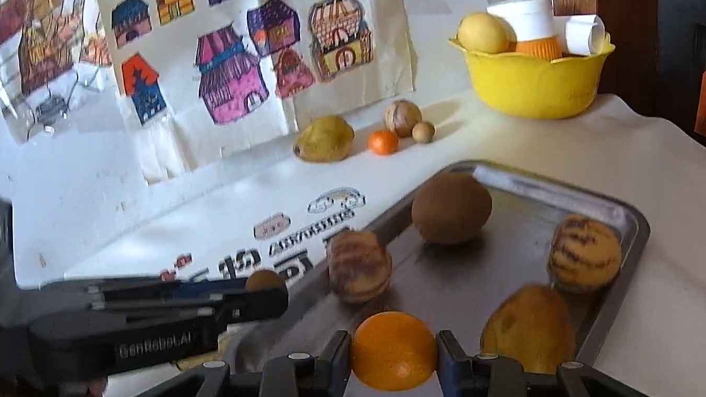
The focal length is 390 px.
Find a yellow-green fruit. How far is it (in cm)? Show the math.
Position in the image: (326, 140)
Opposite edges: (297, 139), (353, 139)
Size in the image = 353 - 297 = 56 px
Real size ≈ 6.5 cm
Distance = focal length · real size / size in the image = 390 · 6.5 / 56 = 45.3 cm
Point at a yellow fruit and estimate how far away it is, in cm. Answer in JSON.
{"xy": [482, 32], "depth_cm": 38.2}
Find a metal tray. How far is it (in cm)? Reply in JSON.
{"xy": [454, 288], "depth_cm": 28.1}
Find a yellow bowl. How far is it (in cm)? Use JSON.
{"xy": [514, 83], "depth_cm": 40.9}
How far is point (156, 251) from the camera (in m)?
0.38
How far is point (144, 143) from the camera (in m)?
0.38
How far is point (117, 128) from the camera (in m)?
0.36
